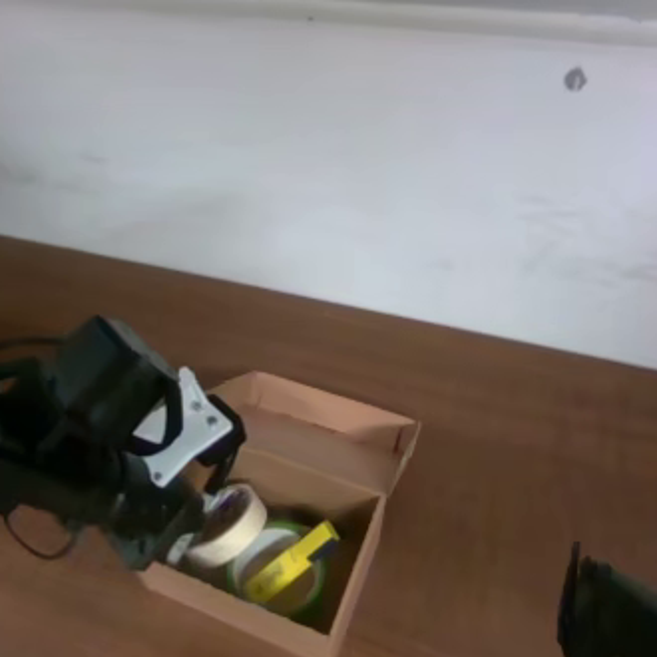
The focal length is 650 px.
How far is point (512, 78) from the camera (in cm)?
56.2
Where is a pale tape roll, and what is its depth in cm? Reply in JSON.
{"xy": [212, 550], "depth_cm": 58.9}
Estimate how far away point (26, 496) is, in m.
0.376
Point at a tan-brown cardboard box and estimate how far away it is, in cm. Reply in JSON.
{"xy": [327, 448], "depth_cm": 68.9}
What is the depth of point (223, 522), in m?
0.642
